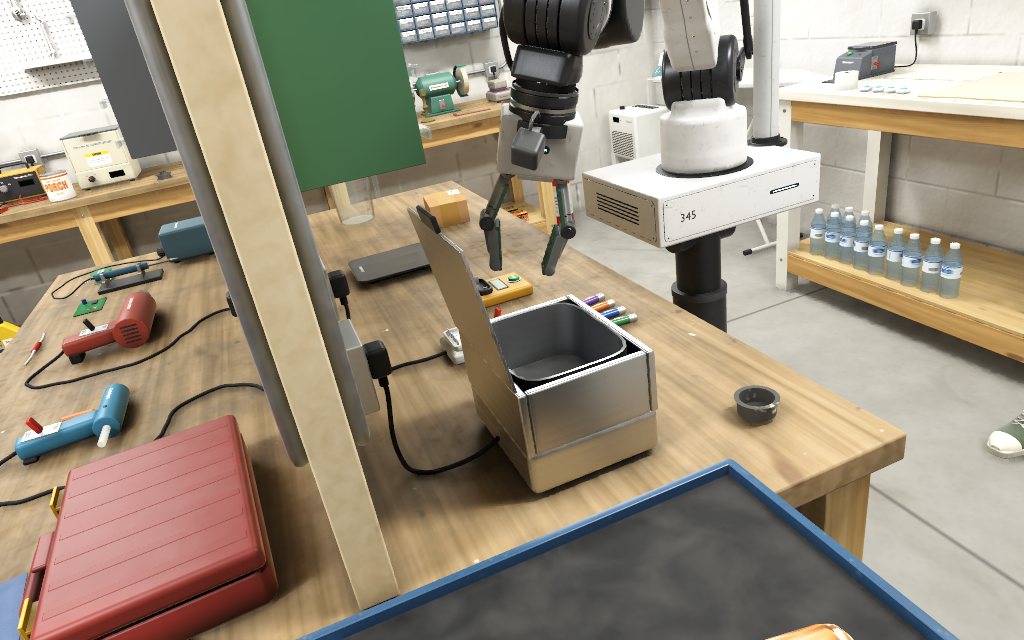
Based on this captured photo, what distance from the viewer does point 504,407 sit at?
2.451 ft

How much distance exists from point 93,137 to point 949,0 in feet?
12.318

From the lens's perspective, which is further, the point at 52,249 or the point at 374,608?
the point at 52,249

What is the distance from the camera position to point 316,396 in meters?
0.547

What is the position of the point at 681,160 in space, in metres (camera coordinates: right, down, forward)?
(0.331, -0.311, 1.304)

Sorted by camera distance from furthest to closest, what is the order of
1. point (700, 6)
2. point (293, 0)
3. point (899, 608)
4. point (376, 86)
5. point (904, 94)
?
point (904, 94) → point (700, 6) → point (376, 86) → point (293, 0) → point (899, 608)

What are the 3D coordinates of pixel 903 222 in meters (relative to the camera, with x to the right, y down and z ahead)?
(1.822, -0.454, 3.110)

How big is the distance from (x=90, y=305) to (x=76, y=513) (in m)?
1.052

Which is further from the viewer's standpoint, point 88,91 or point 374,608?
point 88,91

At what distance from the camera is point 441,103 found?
377.0 cm

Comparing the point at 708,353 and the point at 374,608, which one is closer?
the point at 374,608

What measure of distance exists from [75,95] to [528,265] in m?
3.182

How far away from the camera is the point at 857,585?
1.613ft

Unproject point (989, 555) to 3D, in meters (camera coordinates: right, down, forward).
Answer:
(1.169, 0.576, 1.636)

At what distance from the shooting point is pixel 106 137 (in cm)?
317.6

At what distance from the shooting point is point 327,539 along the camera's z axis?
74.1cm

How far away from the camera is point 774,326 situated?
2820 mm

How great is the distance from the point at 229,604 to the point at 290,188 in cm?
41.6

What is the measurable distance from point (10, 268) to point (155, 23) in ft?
13.020

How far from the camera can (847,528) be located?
0.821m

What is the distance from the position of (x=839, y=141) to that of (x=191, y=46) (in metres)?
3.487

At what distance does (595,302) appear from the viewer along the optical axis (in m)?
1.188

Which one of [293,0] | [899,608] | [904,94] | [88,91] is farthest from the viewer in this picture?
[88,91]
